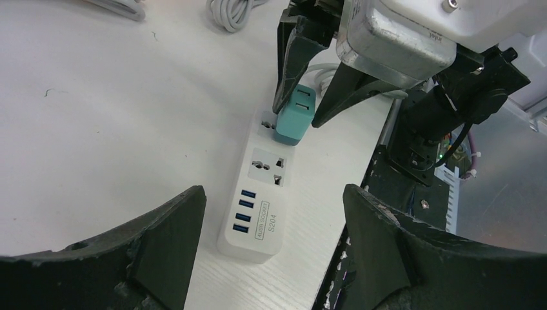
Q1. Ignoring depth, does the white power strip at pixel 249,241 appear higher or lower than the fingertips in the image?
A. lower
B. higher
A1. A

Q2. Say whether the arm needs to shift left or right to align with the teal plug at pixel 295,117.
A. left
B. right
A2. B

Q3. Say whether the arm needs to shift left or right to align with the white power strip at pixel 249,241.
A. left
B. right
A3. A

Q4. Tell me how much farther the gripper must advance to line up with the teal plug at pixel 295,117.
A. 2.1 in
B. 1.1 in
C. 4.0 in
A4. C

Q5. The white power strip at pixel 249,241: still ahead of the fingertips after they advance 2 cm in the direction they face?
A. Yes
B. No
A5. B

